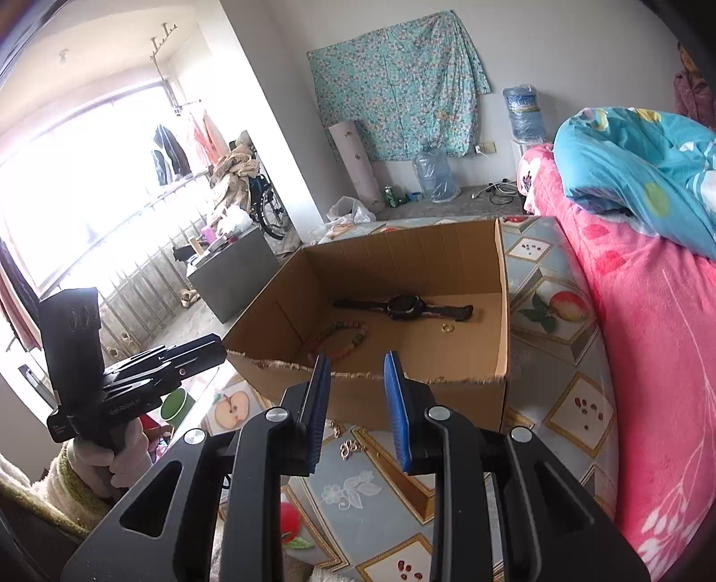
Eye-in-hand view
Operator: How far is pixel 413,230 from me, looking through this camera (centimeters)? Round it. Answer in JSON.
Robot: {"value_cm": 35}
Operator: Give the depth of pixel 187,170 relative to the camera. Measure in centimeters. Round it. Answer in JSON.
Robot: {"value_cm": 181}
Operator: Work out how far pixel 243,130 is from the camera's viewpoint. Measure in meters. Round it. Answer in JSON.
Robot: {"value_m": 2.14}
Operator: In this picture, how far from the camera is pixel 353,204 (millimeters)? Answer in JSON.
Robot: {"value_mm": 2028}
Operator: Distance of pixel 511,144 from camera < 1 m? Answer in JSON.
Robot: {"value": false}
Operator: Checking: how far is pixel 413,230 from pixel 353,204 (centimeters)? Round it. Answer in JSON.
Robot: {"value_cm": 179}
